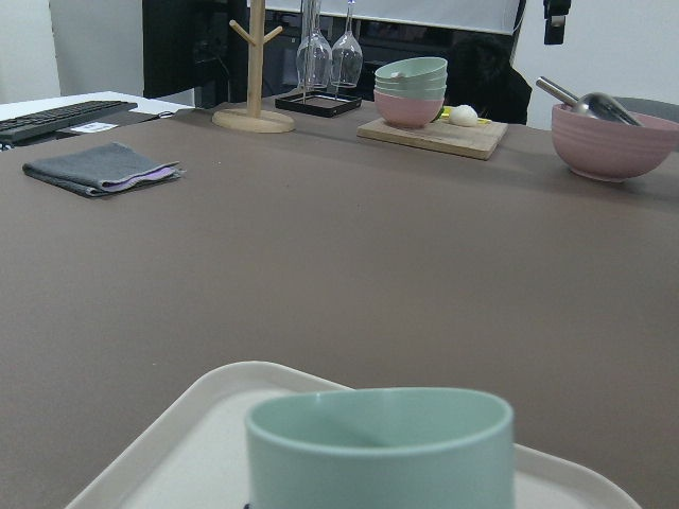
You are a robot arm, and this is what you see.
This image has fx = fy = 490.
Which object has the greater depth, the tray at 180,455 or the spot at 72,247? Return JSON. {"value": "spot at 72,247"}
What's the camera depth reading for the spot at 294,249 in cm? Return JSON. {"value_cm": 44.3}
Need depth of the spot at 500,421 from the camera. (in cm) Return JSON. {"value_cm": 24.0}
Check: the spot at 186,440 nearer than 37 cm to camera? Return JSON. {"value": true}
